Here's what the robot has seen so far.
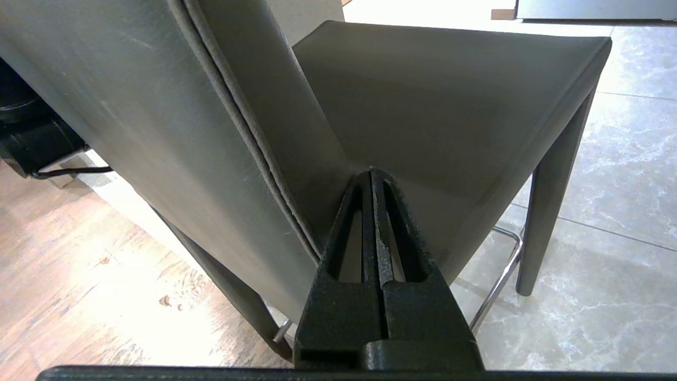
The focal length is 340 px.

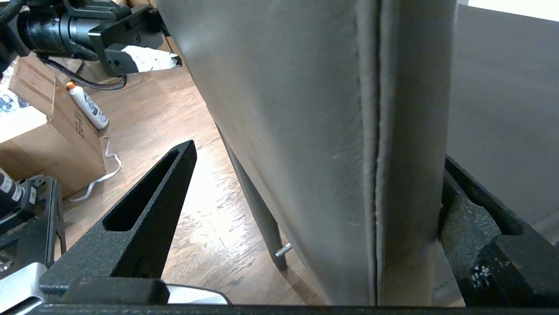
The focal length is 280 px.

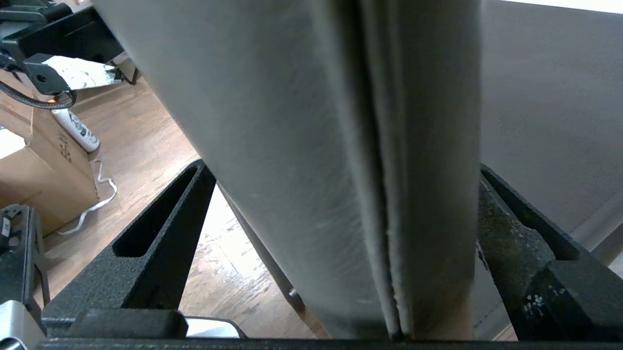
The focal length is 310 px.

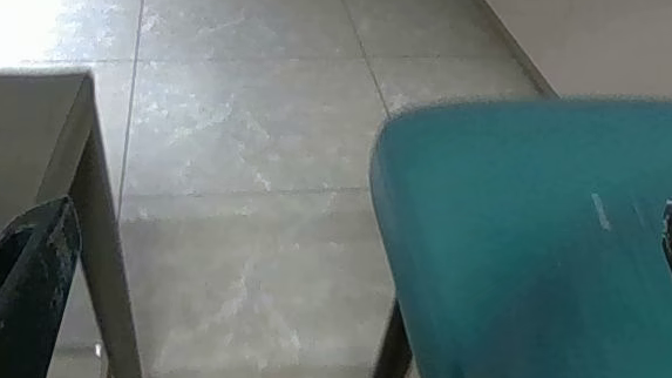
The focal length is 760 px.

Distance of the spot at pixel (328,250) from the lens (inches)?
52.0
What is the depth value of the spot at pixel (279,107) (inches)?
67.3
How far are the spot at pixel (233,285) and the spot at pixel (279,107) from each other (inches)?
22.8
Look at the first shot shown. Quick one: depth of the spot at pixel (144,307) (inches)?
36.5
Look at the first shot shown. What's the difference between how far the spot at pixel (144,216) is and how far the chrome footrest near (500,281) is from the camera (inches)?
18.3
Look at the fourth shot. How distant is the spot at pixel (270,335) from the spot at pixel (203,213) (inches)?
12.9
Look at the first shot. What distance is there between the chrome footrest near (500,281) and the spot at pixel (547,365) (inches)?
6.9
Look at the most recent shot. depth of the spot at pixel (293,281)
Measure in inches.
49.4
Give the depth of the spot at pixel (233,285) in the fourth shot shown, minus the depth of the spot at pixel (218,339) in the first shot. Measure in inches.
17.0
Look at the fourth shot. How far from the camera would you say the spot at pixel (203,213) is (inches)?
54.7
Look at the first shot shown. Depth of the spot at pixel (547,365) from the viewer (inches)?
24.6
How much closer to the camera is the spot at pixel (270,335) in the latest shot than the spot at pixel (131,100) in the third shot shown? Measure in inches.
17.0
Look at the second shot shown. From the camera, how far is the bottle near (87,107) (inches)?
49.4
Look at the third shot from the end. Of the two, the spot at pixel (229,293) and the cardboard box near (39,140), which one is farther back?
cardboard box near (39,140)
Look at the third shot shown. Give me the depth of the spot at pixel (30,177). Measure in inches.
36.6
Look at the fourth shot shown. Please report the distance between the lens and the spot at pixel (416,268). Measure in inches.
18.1
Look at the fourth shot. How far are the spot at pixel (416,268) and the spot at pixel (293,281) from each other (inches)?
32.0
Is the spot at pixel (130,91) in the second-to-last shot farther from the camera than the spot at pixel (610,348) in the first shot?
Yes.
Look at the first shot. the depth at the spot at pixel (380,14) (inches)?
81.2
